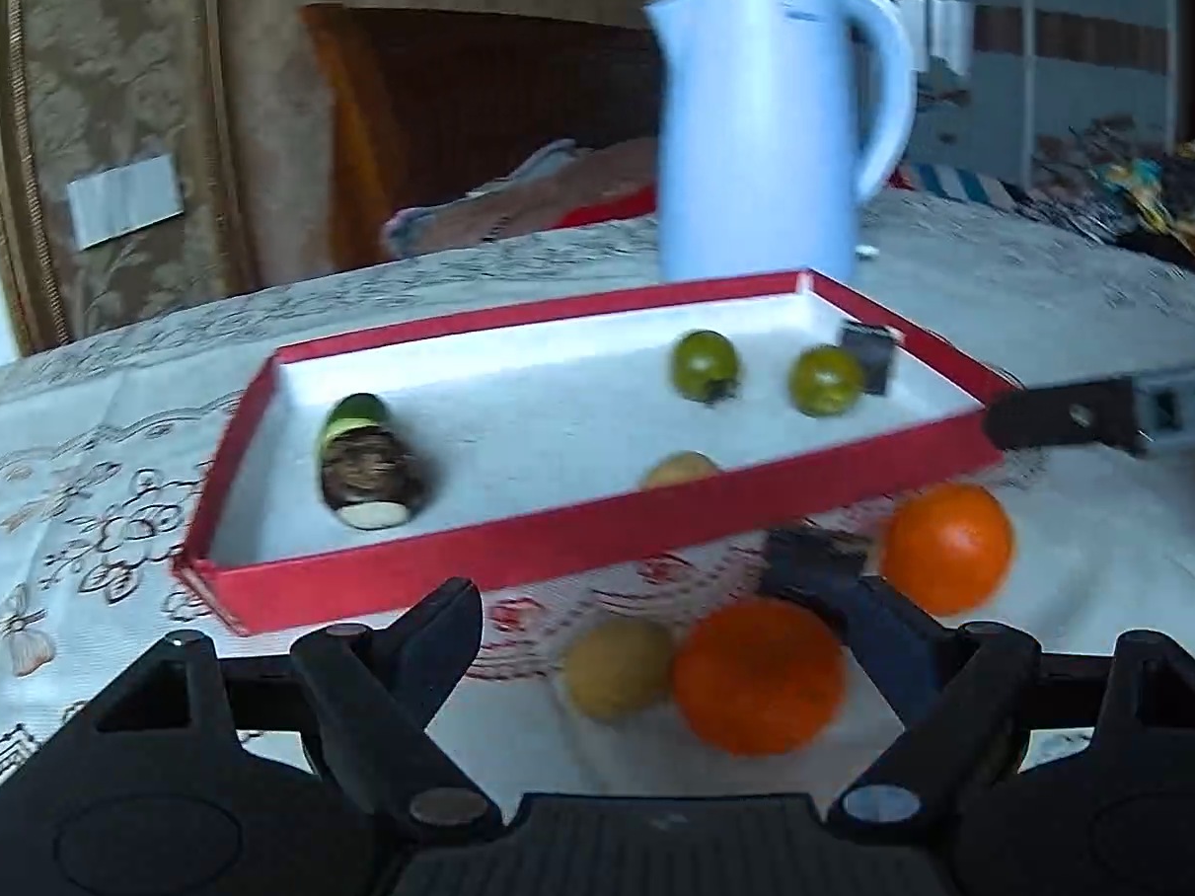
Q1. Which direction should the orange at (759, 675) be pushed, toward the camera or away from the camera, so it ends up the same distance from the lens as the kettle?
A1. away from the camera

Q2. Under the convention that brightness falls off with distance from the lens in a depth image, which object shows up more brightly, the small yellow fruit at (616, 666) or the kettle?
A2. the small yellow fruit

